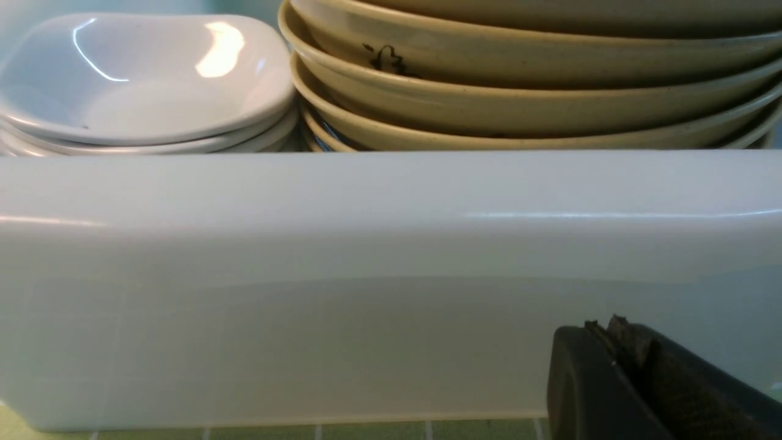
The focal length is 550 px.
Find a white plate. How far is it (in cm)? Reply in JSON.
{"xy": [118, 78], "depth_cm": 29.4}
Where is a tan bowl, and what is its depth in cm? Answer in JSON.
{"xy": [411, 44], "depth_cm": 17.5}
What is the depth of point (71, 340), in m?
0.160
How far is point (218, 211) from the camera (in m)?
0.130
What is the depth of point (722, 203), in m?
0.136
